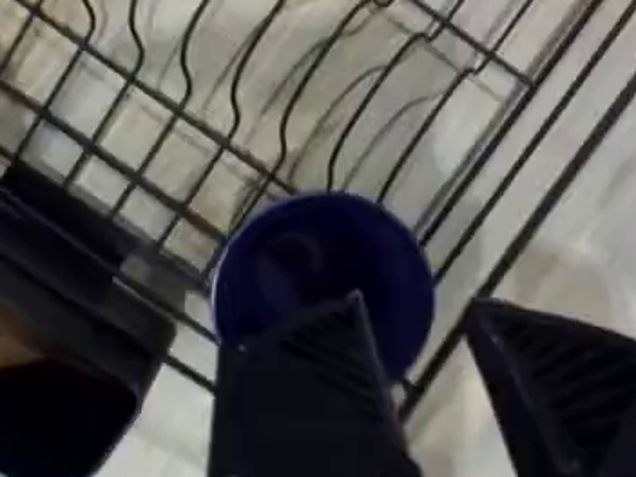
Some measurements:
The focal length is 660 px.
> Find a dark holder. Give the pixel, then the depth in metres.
x=64, y=425, 0.25 m
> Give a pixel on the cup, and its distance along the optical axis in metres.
x=316, y=262, 0.26 m
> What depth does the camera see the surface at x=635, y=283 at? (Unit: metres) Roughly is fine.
0.36 m
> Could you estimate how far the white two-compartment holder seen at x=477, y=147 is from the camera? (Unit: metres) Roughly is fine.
There isn't a white two-compartment holder in this view.
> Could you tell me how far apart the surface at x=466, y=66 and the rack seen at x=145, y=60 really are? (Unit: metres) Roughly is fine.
0.16 m
